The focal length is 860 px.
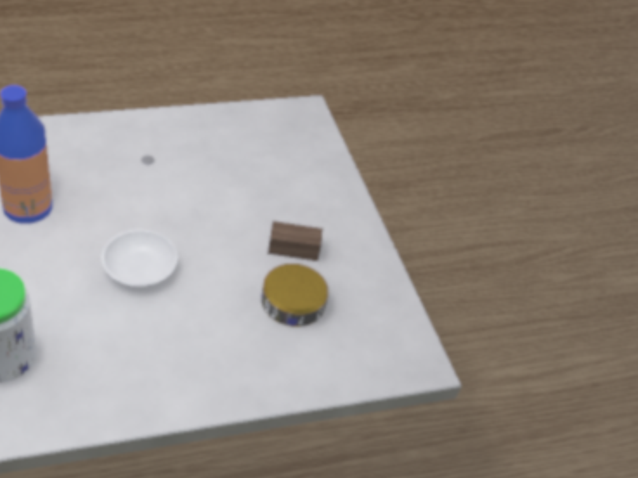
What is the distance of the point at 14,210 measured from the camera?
112.4 cm

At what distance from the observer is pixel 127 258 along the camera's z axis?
112.3 centimetres

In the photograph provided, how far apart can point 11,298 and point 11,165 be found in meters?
0.234

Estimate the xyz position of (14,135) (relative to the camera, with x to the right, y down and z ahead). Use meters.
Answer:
(-0.379, -0.129, 1.041)

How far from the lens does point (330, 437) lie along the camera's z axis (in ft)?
6.236

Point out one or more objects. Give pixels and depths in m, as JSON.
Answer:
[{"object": "block", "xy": [295, 241], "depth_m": 1.150}, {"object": "bottle", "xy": [21, 160], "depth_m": 1.061}, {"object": "bowl", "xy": [139, 258], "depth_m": 1.126}]

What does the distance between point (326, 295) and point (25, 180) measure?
16.45 inches

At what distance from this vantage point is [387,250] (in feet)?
3.977

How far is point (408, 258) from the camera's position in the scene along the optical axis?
2317mm

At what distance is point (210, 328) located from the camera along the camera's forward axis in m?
1.070

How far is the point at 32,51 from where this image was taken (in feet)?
8.910

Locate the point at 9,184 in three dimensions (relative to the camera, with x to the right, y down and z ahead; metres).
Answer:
(-0.404, -0.071, 1.090)

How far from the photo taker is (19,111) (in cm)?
103.5
